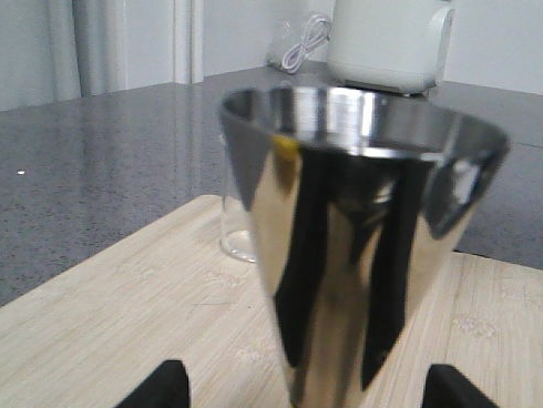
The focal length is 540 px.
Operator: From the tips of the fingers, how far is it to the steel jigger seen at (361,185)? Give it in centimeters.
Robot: 6.2 cm
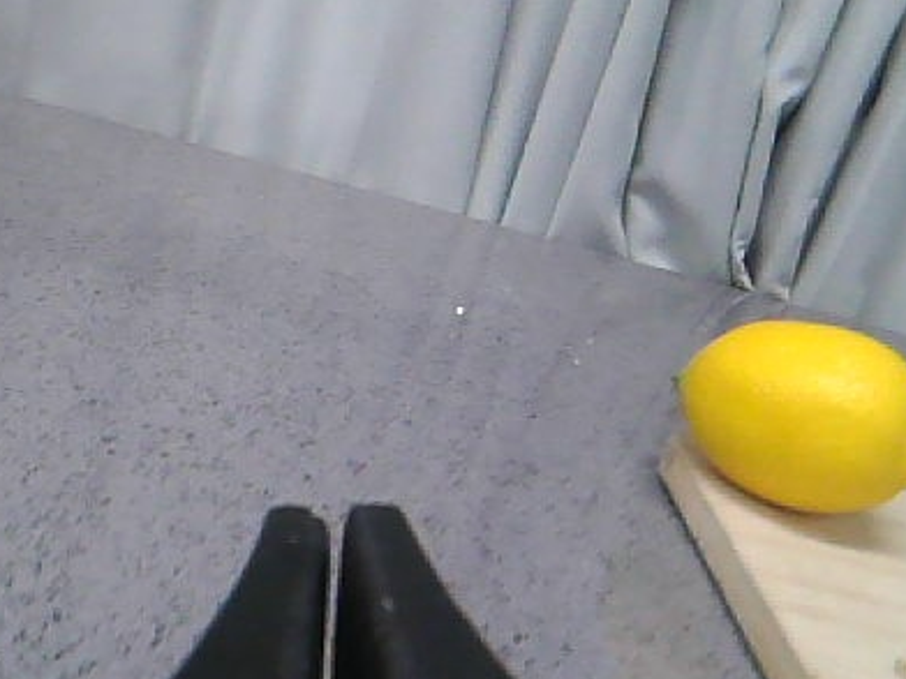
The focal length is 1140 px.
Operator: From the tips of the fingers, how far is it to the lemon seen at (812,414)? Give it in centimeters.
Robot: 32.2 cm
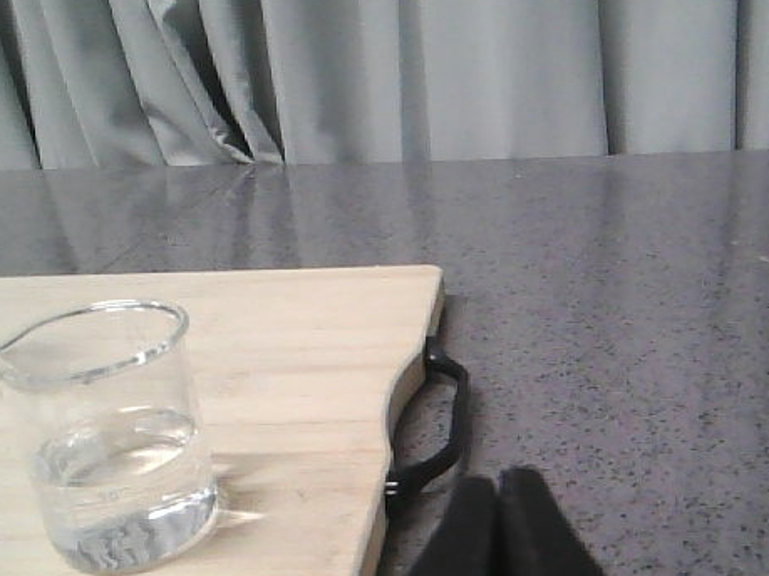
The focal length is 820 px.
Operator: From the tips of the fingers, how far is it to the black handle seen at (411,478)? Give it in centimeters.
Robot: 15.3 cm
